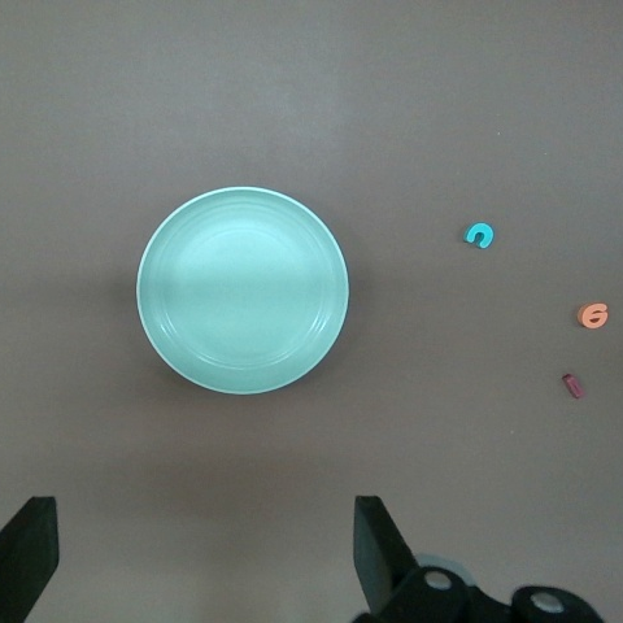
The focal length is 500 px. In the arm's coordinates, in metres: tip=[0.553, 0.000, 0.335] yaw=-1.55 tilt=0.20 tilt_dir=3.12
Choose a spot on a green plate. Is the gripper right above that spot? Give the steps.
Green plate: pixel (242, 278)
Spot straight below the gripper: (230, 283)
Error right in the image ~ 0.011 m
Error up in the image ~ 0.005 m
Image right, in the arm's axes = (cos(yaw), sin(yaw)) = (cos(-1.55), sin(-1.55)) = (0.021, -1.000)
Image up, in the arm's axes = (-sin(yaw), cos(yaw)) = (1.000, 0.021)
Move = error right * image right + error up * image up = 0.011 * (0.021, -1.000) + 0.005 * (1.000, 0.021) = (0.005, -0.011) m
New position = tip + move = (0.553, 0.000) + (0.005, -0.011) = (0.558, -0.011) m
Distance to move = sqrt(0.005**2 + (-0.011)**2) = 0.012 m
Lined up (within 0.02 m)? 0.012 < 0.02, so yes
